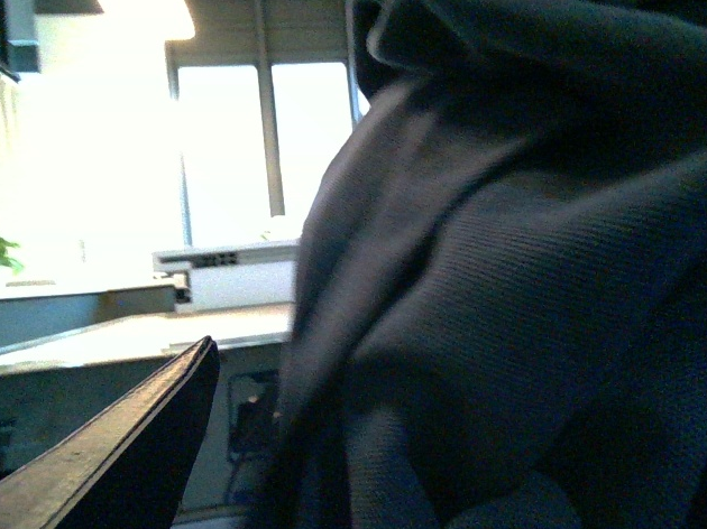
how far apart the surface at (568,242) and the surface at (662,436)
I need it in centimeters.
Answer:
3.4 cm
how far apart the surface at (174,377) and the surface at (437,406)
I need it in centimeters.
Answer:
4.8 cm
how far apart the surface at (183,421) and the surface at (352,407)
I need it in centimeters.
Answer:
3.3 cm
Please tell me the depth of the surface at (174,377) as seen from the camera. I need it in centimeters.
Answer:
8.2 cm
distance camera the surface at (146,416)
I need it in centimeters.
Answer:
7.2 cm
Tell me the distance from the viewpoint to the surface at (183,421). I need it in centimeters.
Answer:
8.3 cm
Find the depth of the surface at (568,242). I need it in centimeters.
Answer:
6.1 cm
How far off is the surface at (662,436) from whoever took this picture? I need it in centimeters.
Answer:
6.6 cm
